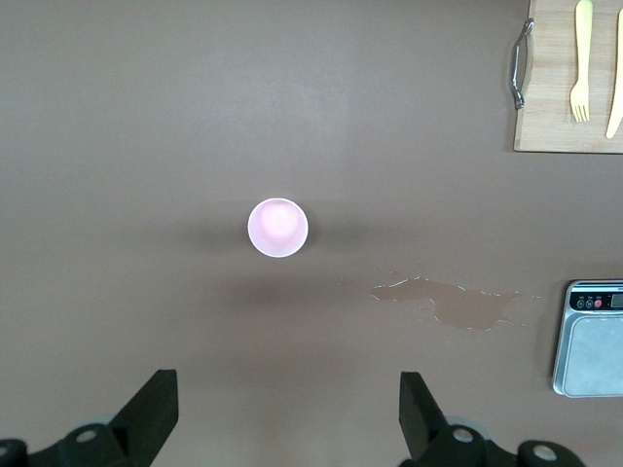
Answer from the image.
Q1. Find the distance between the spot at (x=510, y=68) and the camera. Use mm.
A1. Roughly 534 millimetres from the viewpoint.

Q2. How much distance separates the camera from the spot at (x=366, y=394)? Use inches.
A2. About 24.9 inches.

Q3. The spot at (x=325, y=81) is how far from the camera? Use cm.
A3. I'd say 52.2 centimetres.

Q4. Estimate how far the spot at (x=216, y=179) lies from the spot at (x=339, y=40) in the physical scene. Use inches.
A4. That's roughly 10.1 inches.

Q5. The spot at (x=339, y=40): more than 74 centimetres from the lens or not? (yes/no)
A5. no

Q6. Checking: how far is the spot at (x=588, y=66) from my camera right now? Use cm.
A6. The spot at (x=588, y=66) sits about 53.1 centimetres away.

